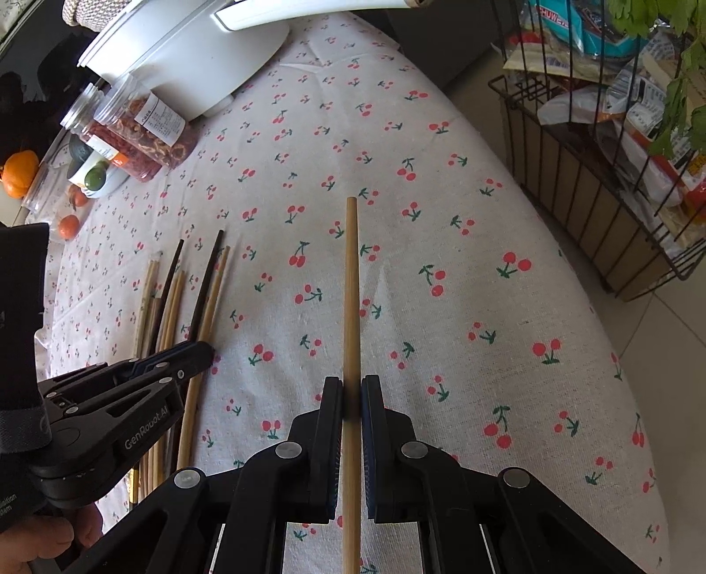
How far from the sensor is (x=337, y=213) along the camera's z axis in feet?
0.679

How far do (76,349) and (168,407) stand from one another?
32.4 cm

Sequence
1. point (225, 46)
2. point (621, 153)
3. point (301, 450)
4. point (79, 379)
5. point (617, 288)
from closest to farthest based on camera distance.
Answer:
point (301, 450) < point (79, 379) < point (621, 153) < point (225, 46) < point (617, 288)

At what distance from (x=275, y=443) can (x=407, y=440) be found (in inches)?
4.95

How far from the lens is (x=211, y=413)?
19.6 centimetres

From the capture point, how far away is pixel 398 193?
193 millimetres

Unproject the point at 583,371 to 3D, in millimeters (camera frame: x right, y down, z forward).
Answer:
(105, 34, 123)

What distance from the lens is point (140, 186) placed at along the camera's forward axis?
1.127 feet

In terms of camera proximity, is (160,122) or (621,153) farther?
(160,122)

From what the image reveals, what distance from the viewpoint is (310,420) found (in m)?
0.080

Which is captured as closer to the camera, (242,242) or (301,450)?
(301,450)

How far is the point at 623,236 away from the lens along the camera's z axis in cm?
25.8

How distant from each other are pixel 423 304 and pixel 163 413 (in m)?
0.137

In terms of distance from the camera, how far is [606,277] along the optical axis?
34.8 cm

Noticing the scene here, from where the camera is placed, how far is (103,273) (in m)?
0.318

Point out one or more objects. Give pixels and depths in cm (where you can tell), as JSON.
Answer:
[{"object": "white pot", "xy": [190, 53], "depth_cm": 23.5}, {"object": "black wire rack", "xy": [618, 155]}]

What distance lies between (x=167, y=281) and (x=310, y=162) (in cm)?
15.3

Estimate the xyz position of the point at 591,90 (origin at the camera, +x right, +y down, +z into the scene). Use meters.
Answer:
(0.205, -0.180, 0.187)
